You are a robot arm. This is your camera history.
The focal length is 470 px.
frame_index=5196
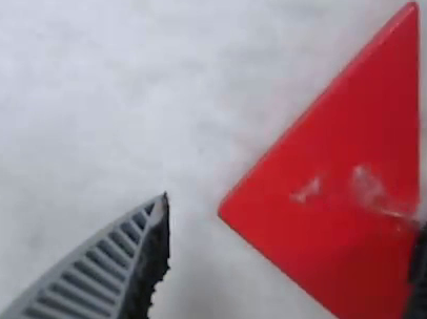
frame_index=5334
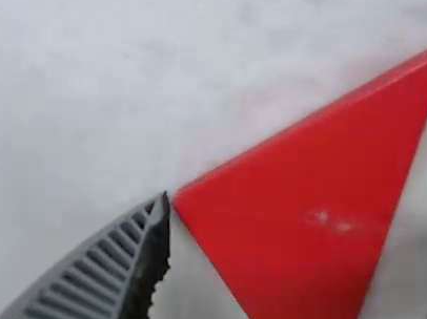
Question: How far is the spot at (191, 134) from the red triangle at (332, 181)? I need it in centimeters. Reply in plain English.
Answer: ~3.4 centimeters

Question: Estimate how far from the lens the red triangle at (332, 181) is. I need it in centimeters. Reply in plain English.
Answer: 10.8 centimeters.

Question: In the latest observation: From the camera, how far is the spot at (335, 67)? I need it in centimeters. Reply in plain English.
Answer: It's roughly 10.2 centimeters from the lens.

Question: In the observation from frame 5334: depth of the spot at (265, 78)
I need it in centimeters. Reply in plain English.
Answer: The depth is 10.5 centimeters.

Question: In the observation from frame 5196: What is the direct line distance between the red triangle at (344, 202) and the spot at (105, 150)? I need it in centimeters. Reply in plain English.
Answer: It comes to 6.3 centimeters.

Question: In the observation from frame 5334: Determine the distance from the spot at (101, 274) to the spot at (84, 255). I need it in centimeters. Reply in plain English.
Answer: approx 0.7 centimeters

